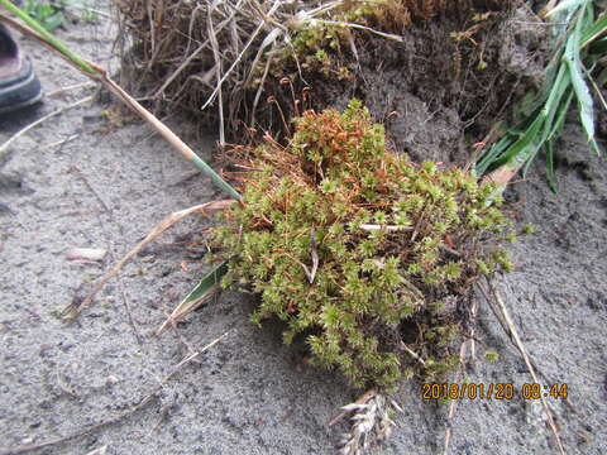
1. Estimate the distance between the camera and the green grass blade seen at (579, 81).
9.8 inches
